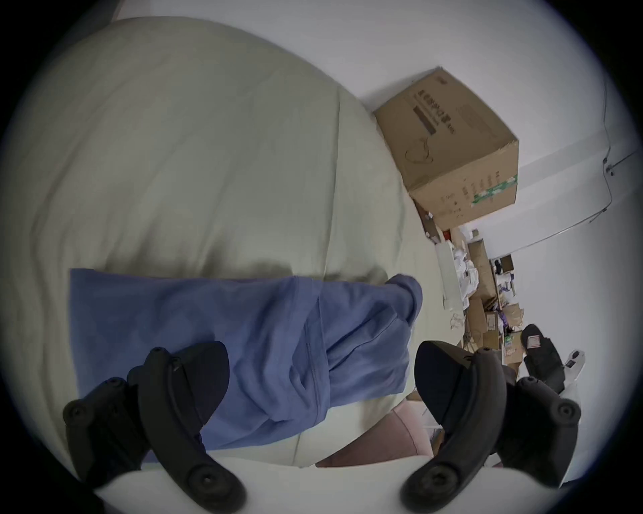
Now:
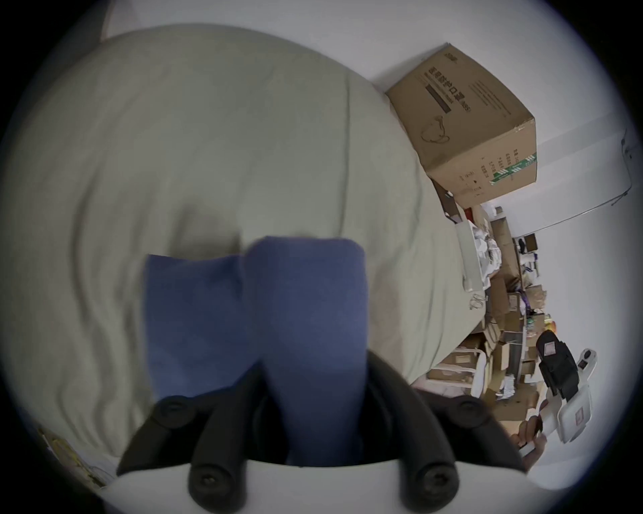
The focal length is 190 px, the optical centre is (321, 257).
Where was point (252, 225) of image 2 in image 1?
[229, 234]
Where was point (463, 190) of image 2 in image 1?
[443, 211]
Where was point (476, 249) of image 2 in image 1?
[456, 270]
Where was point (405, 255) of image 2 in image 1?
[389, 275]
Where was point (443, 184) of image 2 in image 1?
[424, 205]
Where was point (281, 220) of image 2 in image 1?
[262, 231]
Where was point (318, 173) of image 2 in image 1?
[304, 185]
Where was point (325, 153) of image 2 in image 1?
[312, 164]
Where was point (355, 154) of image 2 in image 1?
[342, 169]
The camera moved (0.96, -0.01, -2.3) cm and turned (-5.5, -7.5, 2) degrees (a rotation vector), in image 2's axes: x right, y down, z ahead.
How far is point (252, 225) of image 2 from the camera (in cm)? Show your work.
In image 1: (229, 234)
Lens distortion: too large to triangulate
Estimated depth: about 20.0 cm
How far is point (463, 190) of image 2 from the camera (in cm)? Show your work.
In image 1: (443, 211)
Lens distortion: too large to triangulate
Estimated depth: about 66.9 cm
